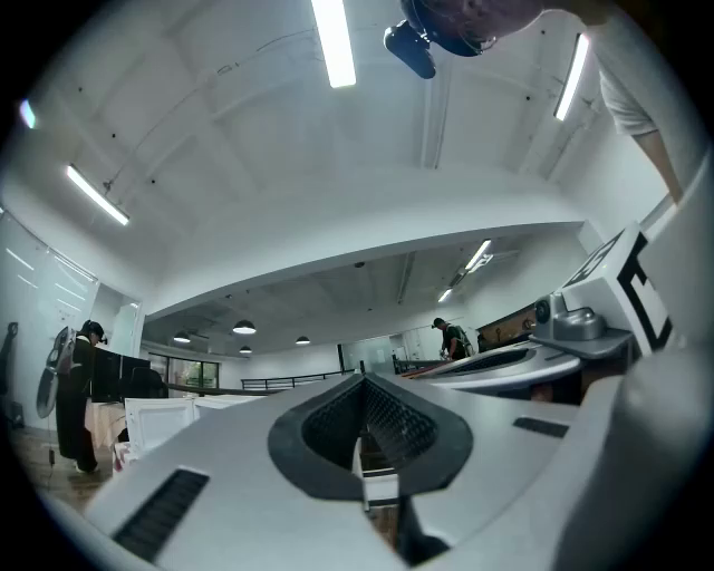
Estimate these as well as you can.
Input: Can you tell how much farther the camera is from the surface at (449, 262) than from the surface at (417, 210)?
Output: About 2.77 m
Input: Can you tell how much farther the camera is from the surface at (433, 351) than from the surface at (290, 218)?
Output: About 3.54 m
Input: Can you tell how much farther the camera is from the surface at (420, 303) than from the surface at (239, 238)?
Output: About 4.22 m
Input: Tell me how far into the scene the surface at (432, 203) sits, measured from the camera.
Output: About 1.73 m
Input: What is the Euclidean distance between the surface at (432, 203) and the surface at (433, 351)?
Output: About 5.28 m
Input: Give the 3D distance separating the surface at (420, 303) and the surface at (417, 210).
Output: About 5.04 m
